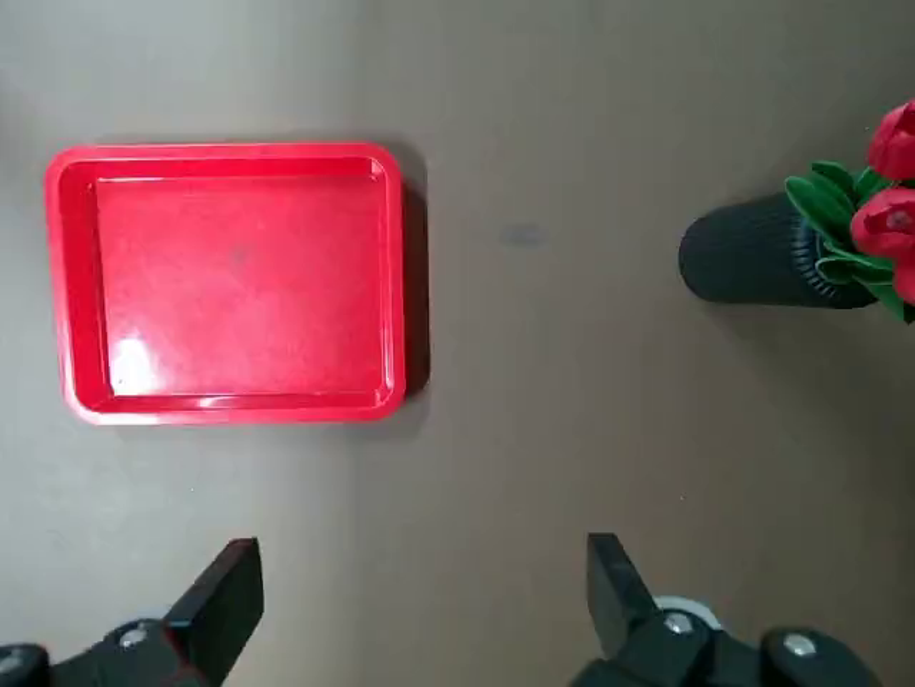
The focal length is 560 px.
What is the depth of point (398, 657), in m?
0.597
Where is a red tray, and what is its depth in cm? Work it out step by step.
Location: (226, 275)
Edge pixels: (54, 287), (402, 280)
Apparent size = sqrt((402 - 54)^2 + (287 - 280)^2) = 348 px
Actual size: about 33.3 cm
Distance from the camera = focal length * actual size / apparent size = 560 * 33.3 / 348 = 53.6 cm
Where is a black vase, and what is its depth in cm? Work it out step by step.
Location: (751, 251)
Edge pixels: (775, 304), (781, 194)
Apparent size = sqrt((781 - 775)^2 + (304 - 194)^2) = 110 px
Actual size: about 8.5 cm
Distance from the camera = focal length * actual size / apparent size = 560 * 8.5 / 110 = 43.3 cm
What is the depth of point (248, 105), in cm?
53.7
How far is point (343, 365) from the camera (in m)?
0.564
